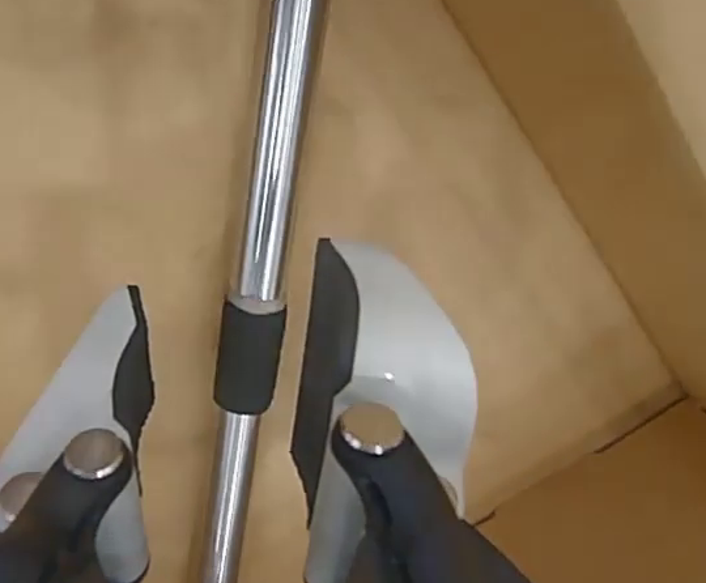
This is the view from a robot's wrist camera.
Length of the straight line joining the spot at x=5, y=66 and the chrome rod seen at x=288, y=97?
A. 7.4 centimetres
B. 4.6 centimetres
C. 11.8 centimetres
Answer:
A
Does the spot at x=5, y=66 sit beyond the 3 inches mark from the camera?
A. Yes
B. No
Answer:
A
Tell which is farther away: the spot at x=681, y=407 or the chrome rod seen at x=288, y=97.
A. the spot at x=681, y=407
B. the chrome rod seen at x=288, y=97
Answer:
A
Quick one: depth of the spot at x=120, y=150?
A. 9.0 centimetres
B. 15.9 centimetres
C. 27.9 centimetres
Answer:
B
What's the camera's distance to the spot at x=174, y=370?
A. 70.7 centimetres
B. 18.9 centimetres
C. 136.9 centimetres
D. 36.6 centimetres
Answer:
B
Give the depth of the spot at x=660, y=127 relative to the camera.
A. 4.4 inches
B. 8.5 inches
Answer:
A
